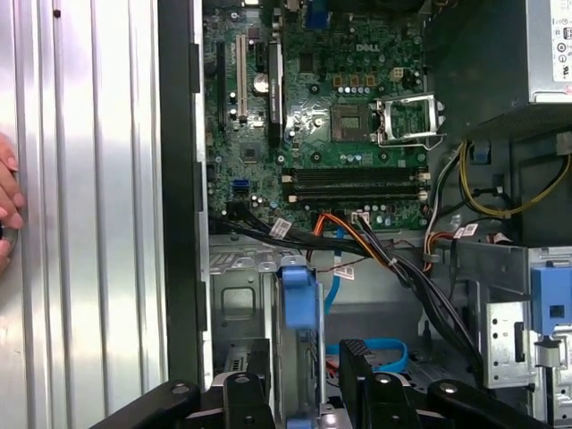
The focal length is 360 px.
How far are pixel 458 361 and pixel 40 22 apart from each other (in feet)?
1.888

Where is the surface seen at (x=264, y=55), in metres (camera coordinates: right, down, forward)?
(-0.021, -0.176, 0.379)

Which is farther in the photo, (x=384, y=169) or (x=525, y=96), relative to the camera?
(x=384, y=169)

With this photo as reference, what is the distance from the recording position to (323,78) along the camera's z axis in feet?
1.274

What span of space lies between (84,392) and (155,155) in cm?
27.3

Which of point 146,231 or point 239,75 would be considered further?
point 146,231

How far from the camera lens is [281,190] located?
385mm

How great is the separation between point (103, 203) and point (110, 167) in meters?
0.040

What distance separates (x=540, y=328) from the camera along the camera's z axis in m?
0.246

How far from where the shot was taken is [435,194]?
39.6cm

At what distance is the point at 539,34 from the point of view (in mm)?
258

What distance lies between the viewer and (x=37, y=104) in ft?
1.262

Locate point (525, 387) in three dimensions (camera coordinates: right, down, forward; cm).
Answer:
(17.8, 12.4, 25.8)

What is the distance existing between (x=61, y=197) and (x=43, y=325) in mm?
142

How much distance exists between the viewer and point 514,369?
0.825 ft

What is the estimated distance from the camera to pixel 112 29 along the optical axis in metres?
0.393

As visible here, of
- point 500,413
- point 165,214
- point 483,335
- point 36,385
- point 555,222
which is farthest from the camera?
point 36,385

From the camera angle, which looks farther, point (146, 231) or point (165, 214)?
point (146, 231)

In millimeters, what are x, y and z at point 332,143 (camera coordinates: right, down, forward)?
(53, -84, 391)

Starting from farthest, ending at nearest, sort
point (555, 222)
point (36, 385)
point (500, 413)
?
point (36, 385) > point (555, 222) > point (500, 413)

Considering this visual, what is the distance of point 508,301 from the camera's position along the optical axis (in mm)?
274

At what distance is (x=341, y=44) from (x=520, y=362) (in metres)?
0.346

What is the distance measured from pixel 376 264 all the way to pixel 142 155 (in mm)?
294
